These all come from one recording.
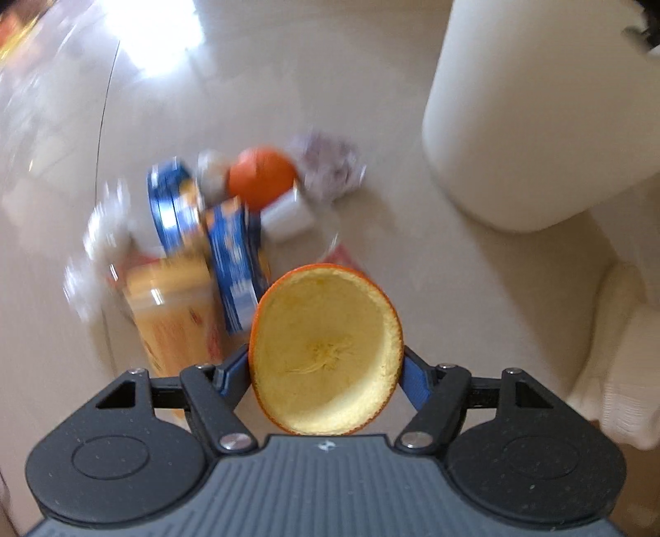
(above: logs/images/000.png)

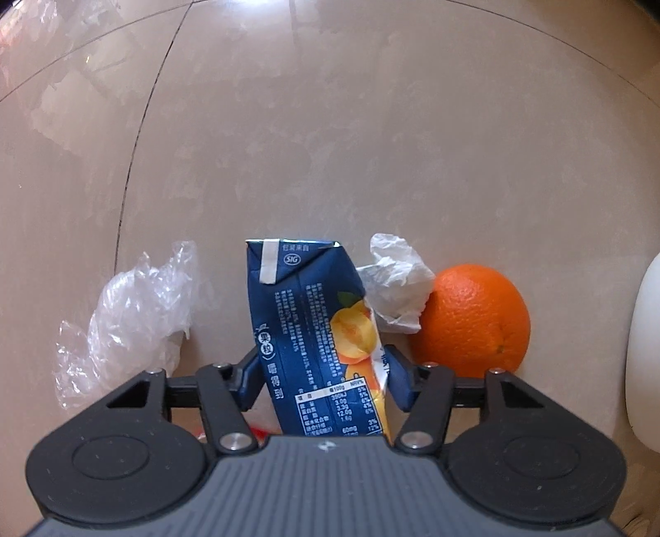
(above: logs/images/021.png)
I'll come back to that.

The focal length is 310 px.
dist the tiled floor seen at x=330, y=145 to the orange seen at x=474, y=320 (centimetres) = 14.3
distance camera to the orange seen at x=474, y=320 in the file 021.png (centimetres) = 14.2
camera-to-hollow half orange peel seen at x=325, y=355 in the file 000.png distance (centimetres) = 13.0
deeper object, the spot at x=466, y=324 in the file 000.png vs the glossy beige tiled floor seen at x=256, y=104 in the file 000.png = glossy beige tiled floor seen at x=256, y=104 in the file 000.png
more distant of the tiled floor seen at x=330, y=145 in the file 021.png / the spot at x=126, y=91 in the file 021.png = spot at x=126, y=91 in the file 021.png
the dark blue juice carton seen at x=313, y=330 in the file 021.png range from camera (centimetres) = 11.9
